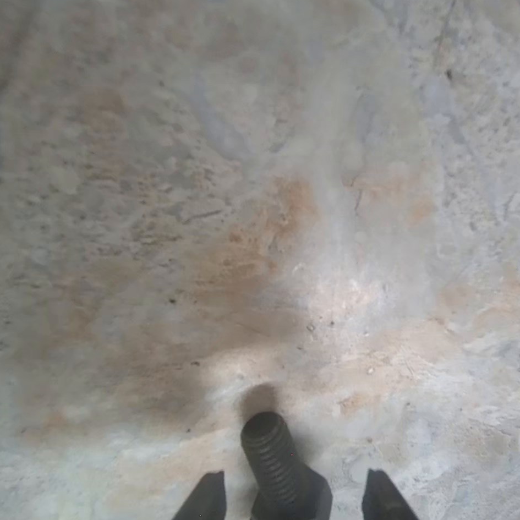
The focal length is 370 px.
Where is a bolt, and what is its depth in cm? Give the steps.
Pixel: (267, 442)
Edge pixels: (254, 415), (296, 507)
Size in pixels = √((296 - 254)² + (507 - 415)²) = 101 px
Real size ≈ 2.8 cm
Distance = focal length · real size / size in pixels = 370 · 2.8 / 101 = 10.3 cm
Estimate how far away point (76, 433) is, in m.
0.10
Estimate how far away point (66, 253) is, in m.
0.08
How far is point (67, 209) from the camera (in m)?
0.07
